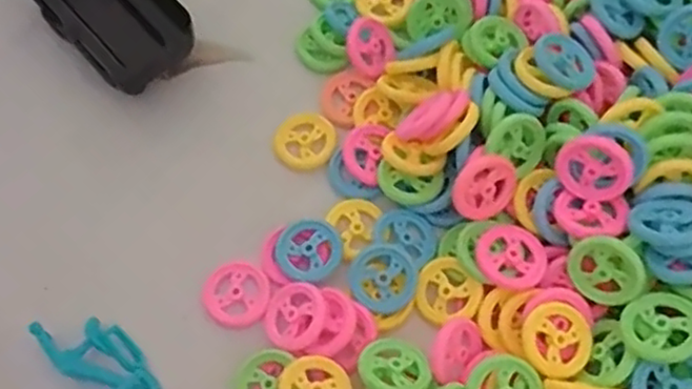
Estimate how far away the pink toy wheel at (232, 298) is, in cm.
30.8
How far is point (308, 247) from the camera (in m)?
0.306
